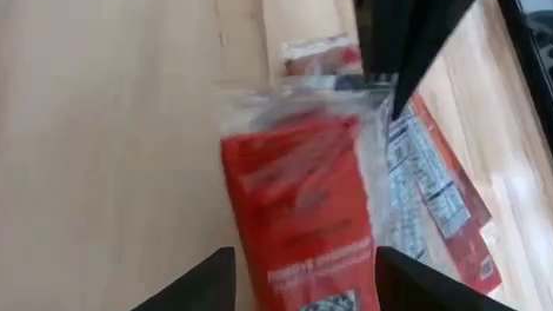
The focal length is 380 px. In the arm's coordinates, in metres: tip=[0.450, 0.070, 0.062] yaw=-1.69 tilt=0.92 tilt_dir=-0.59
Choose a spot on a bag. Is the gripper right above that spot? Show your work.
Bag: at (300, 218)
Where the gripper would land: (284, 270)
Gap right in the image ≈ 0.000 m
Gap up in the image ≈ 0.014 m
Image right, in the arm's axes = (cos(yaw), sin(yaw)) = (cos(-1.69), sin(-1.69)) = (-0.119, -0.993)
Image up, in the arm's axes = (-sin(yaw), cos(yaw)) = (0.993, -0.119)
Move = gap right · image right + gap up · image up = 0.000 · (-0.119, -0.993) + 0.014 · (0.993, -0.119) = (0.014, -0.002) m
Goal = tip + move = (0.450, 0.070) + (0.014, -0.002) = (0.464, 0.068) m
Distance to move = √(0.014² + (-0.002)²) = 0.014 m
Lined up (within 0.02 m)? 0.014 < 0.02, so yes
